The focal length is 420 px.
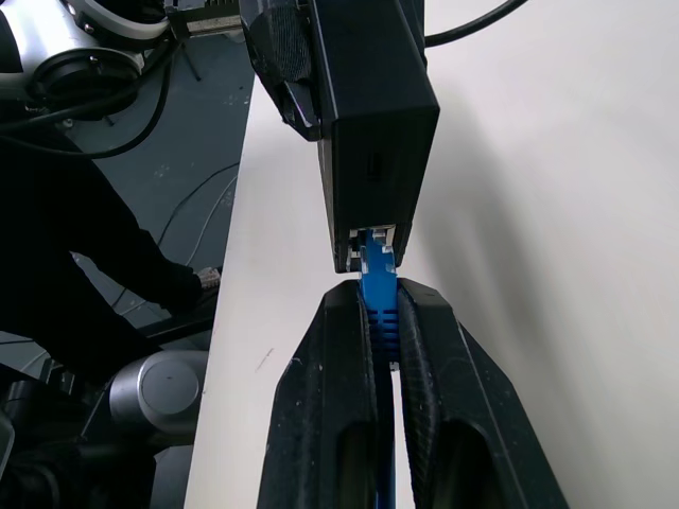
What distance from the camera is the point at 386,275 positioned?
9.0cm

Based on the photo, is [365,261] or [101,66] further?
[101,66]

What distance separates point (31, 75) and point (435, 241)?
0.257 meters

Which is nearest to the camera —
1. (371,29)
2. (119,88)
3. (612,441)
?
(371,29)

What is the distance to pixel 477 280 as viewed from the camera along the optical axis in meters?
0.247

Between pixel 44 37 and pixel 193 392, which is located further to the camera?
pixel 193 392

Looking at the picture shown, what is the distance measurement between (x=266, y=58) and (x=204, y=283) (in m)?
1.125

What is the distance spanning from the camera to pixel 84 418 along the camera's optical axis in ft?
1.394

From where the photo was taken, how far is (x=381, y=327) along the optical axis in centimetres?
8.5

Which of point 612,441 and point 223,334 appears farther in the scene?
point 223,334

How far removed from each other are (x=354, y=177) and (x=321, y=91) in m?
0.017

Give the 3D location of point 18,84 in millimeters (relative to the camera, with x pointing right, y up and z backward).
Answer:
(-185, 97, -240)

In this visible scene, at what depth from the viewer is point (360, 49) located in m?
0.074

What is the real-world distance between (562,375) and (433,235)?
109mm

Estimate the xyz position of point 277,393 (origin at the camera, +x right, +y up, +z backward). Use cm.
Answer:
(-1.0, -2.2, -6.7)

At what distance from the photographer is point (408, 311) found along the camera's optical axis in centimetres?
7.8

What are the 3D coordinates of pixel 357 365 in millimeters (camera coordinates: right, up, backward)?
(3, -17, -65)

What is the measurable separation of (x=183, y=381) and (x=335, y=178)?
41.0 centimetres

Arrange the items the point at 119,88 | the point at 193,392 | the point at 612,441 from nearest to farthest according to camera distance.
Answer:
the point at 612,441
the point at 119,88
the point at 193,392

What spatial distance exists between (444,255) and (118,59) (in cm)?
22.8

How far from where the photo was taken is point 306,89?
3.35 inches

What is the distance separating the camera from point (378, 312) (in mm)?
86

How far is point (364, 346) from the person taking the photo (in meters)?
0.069
